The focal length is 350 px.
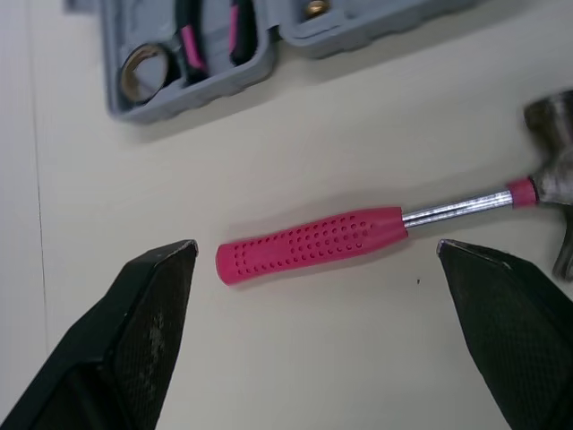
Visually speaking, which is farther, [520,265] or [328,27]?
[328,27]

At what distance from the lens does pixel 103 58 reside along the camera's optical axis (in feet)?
0.771

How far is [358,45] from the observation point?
0.583 ft

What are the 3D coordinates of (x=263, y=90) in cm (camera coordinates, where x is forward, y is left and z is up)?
(20.5, 1.4, 7.3)

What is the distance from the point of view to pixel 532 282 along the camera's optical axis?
67 mm

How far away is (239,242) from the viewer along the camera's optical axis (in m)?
0.200

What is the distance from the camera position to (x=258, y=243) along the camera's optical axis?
0.193 meters

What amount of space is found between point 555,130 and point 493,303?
0.358ft

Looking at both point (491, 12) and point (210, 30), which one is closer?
point (491, 12)

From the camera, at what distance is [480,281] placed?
0.080 meters

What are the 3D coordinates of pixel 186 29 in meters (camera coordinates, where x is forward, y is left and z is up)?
(0.207, 0.060, 0.111)

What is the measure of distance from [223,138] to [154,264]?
15.3 cm

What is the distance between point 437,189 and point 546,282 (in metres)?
0.107

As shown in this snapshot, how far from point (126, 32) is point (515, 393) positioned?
0.931 feet

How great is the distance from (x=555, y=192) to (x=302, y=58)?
0.455ft

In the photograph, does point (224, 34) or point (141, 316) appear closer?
point (141, 316)

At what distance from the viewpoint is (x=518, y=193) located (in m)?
0.147

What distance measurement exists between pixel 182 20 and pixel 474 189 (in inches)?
7.56

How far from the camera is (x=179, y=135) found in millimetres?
228

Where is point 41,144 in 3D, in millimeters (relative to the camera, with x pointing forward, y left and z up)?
(291, 206, 60)

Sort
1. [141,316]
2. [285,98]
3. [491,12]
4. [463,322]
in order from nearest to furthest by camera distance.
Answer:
1. [141,316]
2. [463,322]
3. [491,12]
4. [285,98]

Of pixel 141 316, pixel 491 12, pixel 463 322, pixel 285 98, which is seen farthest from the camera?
pixel 285 98

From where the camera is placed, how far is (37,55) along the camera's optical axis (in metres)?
0.301
